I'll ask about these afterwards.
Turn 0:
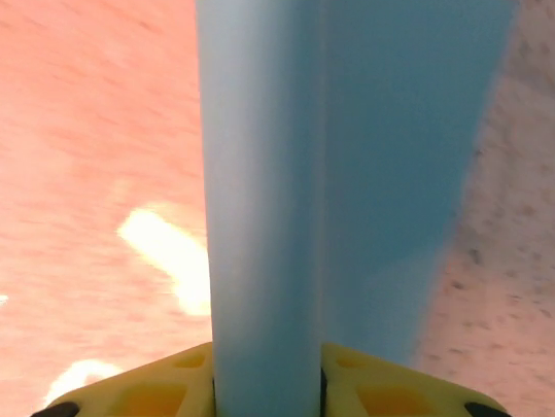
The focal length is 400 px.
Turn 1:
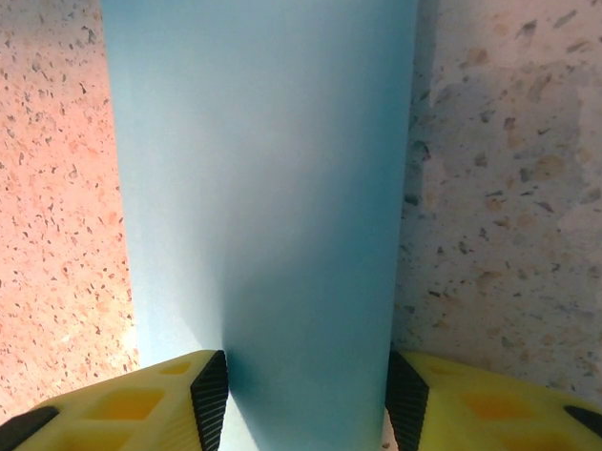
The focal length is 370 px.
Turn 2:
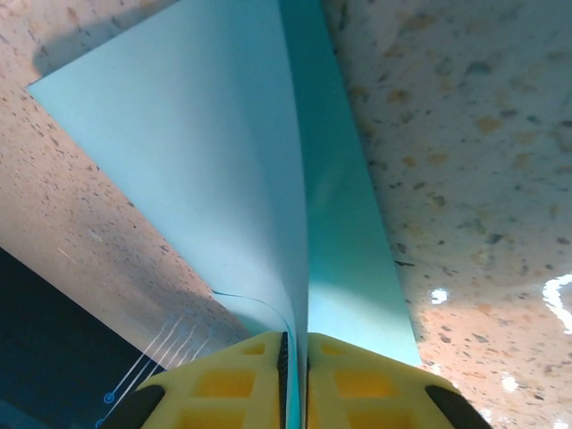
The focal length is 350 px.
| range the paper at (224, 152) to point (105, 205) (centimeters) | 9.7 |
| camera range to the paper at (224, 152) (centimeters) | 8.1 |
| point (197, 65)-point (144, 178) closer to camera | point (197, 65) |
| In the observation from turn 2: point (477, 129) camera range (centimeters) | 4.9 |
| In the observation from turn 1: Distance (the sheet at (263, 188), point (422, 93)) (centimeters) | 4.0 |
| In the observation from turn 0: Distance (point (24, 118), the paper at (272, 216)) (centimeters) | 15.9 |
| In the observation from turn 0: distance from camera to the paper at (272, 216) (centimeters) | 5.8 |
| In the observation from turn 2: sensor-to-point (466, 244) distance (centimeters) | 6.5 |
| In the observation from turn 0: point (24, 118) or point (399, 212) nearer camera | point (399, 212) |
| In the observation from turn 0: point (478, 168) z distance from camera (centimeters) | 12.1 |
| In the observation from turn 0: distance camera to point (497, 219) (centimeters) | 12.2 |
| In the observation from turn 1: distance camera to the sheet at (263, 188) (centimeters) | 8.8 |
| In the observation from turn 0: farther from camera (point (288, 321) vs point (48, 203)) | point (48, 203) |
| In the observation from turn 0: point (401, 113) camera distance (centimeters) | 12.4 |
